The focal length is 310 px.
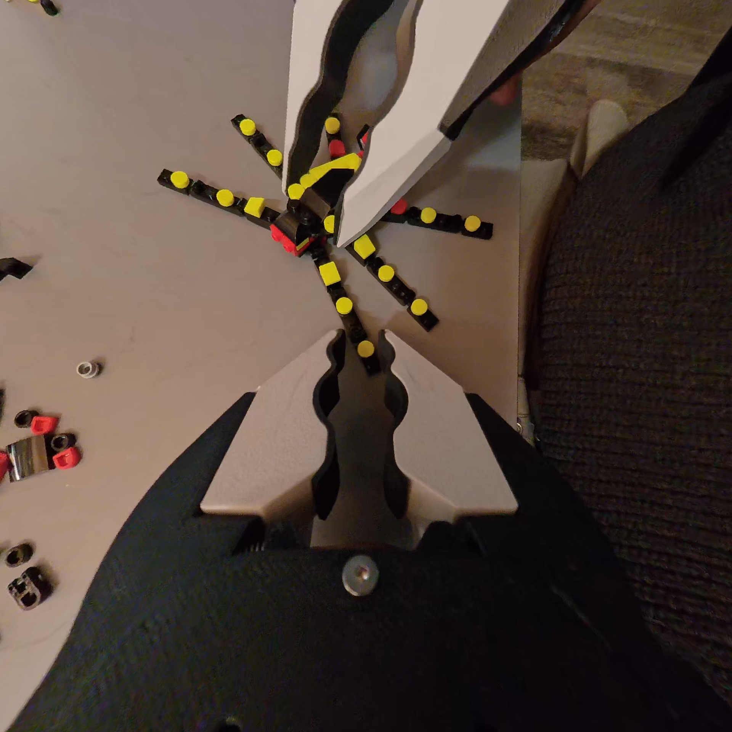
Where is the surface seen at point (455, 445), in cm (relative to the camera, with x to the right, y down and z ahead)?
(2.3, 2.0, 7.8)

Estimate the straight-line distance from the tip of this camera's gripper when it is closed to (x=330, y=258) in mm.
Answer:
48

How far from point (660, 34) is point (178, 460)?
2165 mm

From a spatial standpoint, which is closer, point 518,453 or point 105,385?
point 518,453

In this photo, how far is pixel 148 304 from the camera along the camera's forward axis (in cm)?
15.1

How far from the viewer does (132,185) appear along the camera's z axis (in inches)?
6.43

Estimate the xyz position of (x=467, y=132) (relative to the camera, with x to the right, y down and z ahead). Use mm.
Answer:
(61, -141, 185)

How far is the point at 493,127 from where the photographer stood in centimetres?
18.7

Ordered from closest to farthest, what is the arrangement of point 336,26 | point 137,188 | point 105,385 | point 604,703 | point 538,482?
point 604,703, point 538,482, point 336,26, point 105,385, point 137,188

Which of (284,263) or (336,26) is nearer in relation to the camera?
(336,26)

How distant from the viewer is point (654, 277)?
0.132m

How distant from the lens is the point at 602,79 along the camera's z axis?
116.3 centimetres

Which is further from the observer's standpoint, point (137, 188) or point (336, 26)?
point (137, 188)

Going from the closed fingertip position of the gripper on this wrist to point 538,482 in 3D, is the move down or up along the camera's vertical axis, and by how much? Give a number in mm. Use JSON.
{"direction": "down", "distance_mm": 41}

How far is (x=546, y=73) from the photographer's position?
115.2cm

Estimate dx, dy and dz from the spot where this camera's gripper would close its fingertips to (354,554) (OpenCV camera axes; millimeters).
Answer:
(-2, 47, -100)

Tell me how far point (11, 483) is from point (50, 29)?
25.3cm

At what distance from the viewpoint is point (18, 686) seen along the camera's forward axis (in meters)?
0.117

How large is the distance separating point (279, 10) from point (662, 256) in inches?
10.33

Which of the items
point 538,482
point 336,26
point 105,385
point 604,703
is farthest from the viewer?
point 105,385

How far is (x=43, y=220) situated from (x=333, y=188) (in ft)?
0.488

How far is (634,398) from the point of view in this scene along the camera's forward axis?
12.6 cm

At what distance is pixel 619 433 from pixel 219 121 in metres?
0.256

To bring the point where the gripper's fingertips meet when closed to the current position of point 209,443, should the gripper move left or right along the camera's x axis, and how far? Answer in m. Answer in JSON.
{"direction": "left", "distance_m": 0.040}

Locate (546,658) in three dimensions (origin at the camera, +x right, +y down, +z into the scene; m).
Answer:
(0.025, 0.040, 0.042)

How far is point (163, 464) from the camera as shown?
137 millimetres

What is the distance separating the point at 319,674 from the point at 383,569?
0.051 ft
